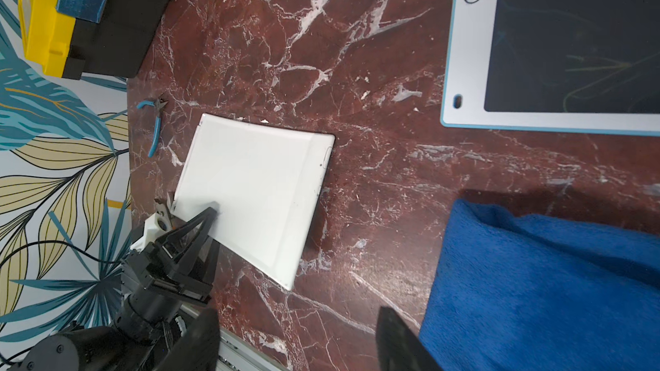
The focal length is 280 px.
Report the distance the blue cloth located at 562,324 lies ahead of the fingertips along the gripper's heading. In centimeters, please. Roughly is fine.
5
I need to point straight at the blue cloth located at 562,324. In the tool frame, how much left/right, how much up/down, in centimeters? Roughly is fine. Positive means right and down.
(16, 7)
